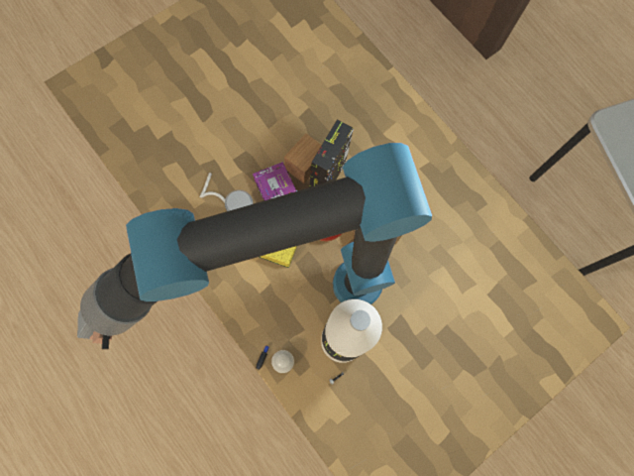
1. whether the ball near <282, 361> is farther from the viewer than the surface at <530, 454>
Return a boolean.
False
2. whether the bottle near <351, 330> is farther from the viewer than the block near <301, 158>
Return a boolean.
False
3. whether the surface at <374, 22> is farther from the viewer than the surface at <314, 444>
Return a boolean.
True
4. whether the surface at <616, 196> is farther from the viewer than the box near <331, 155>
Return a boolean.
True
5. whether the surface at <64, 174> is farther from the viewer than the surface at <314, 112>
Return a boolean.
True
6. I need to know: is the surface at <248, 201> over 1900 mm from the camera? Return a boolean.
False
